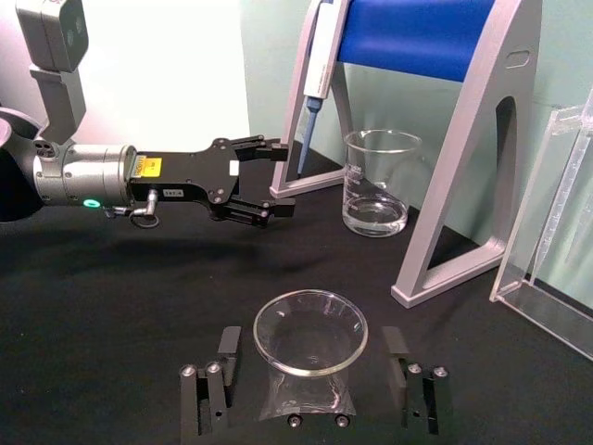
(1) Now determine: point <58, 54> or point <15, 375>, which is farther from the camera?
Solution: point <15, 375>
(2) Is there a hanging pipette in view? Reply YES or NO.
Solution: YES
